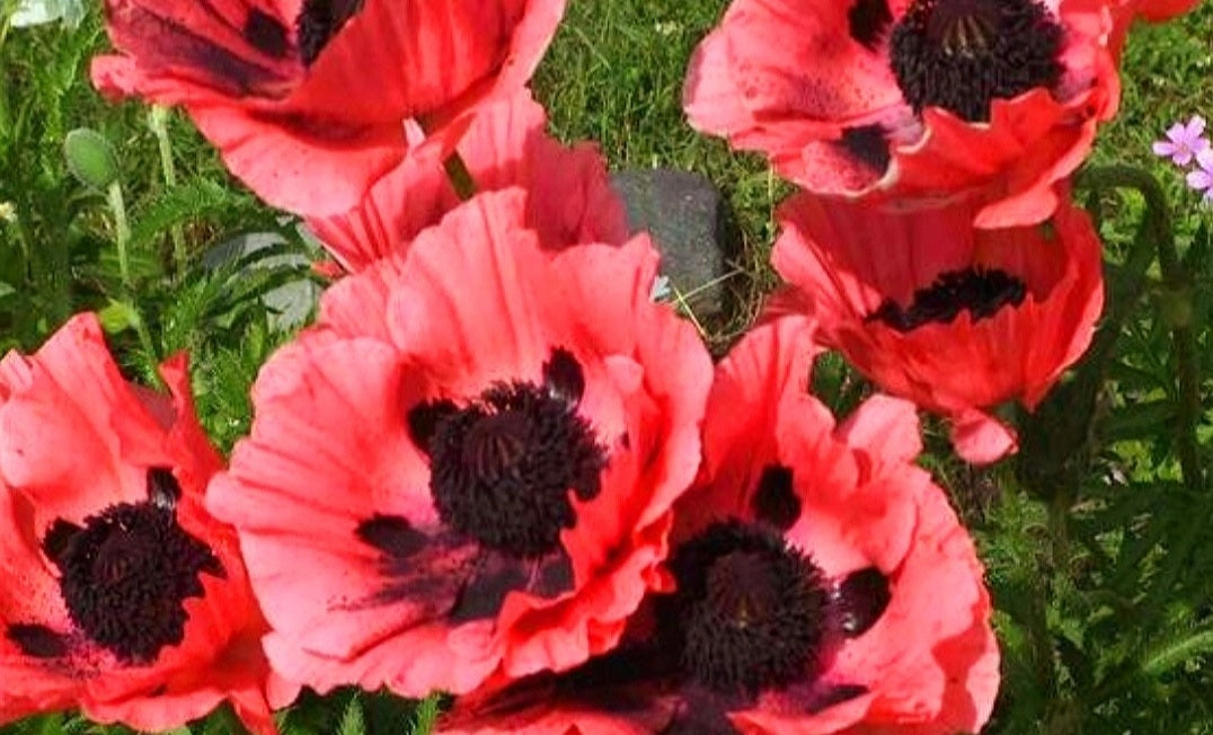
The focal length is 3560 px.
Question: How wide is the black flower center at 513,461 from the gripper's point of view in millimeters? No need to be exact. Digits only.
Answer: 44

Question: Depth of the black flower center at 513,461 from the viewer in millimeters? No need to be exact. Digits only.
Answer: 876

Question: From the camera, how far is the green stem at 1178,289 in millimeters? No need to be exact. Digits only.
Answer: 1074

